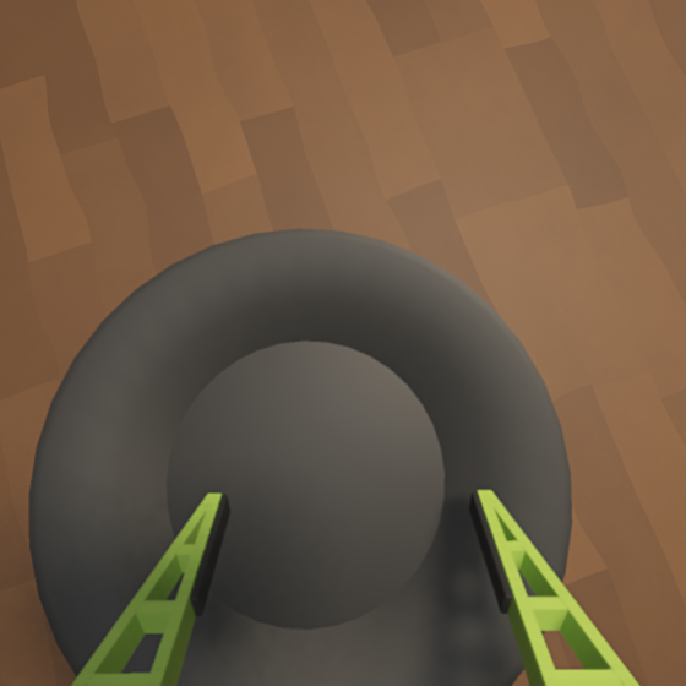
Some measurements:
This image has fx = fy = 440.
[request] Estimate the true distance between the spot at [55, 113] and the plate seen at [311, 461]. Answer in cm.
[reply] 16.7 centimetres.
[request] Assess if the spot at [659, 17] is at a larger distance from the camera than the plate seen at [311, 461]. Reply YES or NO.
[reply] YES.
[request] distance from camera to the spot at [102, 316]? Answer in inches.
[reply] 6.2 inches.
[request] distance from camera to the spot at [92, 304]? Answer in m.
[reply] 0.159 metres.
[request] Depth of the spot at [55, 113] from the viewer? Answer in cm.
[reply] 17.1 centimetres.
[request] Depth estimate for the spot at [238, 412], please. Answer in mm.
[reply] 150 millimetres.
